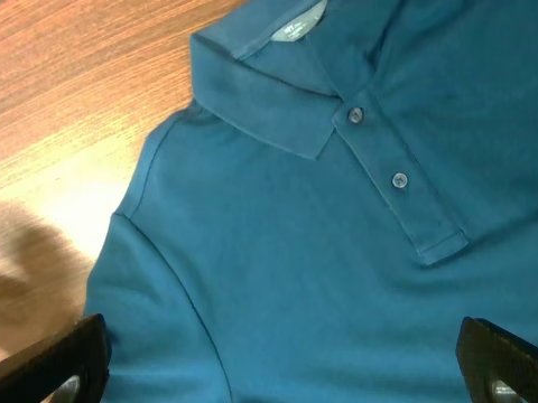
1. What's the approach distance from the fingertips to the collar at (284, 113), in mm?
222 millimeters from the fingertips.
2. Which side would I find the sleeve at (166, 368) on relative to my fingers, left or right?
The answer is left.
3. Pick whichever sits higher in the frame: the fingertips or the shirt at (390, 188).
In the frame, the shirt at (390, 188) appears higher than the fingertips.
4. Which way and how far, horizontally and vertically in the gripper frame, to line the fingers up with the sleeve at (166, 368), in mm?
Go 114 millimeters to the left and 203 millimeters down.
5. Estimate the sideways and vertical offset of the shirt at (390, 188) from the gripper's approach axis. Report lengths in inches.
The alignment correction needed for the shirt at (390, 188) in the tool frame is 3.0 inches to the right and 1.4 inches down.
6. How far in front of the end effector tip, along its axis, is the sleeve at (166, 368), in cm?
Approx. 16.1 centimeters.
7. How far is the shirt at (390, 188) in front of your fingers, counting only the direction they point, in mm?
About 187 millimeters, forward only.
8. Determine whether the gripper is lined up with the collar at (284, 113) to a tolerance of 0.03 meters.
yes
